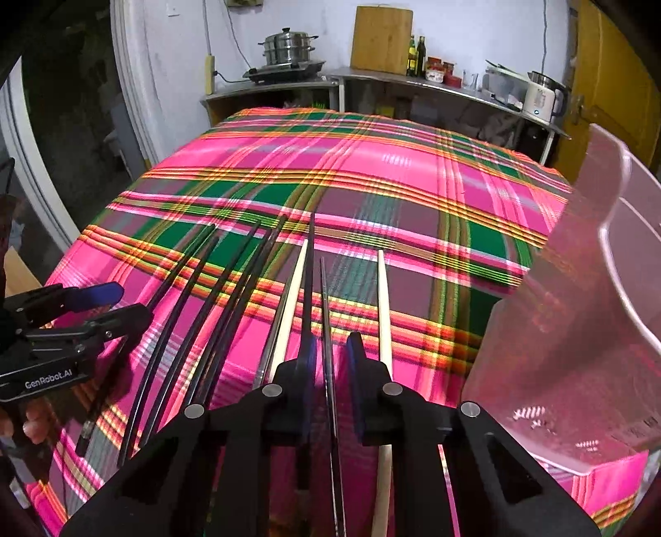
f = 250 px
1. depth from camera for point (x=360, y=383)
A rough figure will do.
~9cm.
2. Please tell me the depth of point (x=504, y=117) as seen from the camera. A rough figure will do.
~90cm.
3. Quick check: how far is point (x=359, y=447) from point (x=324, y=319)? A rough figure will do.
~8cm.
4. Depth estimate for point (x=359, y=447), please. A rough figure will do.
~11cm.
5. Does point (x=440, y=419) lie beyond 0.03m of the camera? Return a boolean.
True
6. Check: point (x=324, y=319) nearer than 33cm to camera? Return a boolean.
True
